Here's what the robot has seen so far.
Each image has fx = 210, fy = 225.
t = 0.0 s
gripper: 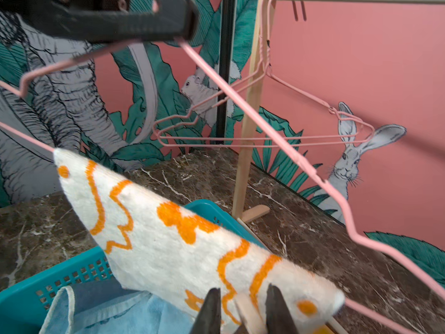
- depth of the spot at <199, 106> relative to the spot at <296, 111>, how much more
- 193 mm
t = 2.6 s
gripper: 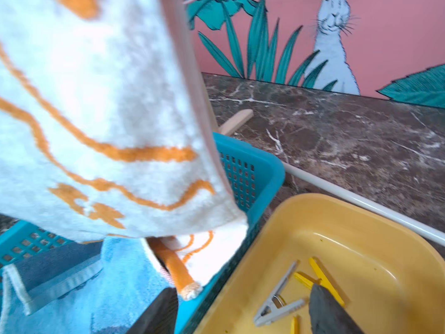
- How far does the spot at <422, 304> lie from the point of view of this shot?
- 172 mm
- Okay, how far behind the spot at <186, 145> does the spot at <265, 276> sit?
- 157 mm
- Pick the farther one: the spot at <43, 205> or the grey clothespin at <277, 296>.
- the grey clothespin at <277, 296>
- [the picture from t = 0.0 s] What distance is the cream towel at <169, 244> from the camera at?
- 176 mm
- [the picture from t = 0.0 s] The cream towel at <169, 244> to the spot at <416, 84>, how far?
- 565 mm
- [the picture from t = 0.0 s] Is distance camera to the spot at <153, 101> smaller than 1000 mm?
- yes
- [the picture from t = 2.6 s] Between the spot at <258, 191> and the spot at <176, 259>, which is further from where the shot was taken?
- the spot at <258, 191>
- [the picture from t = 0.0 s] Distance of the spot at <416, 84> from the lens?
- 420 mm
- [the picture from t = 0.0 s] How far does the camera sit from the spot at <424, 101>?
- 416 mm
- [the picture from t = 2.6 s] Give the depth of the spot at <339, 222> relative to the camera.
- 237 mm
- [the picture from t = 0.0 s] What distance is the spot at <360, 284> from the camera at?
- 430 mm
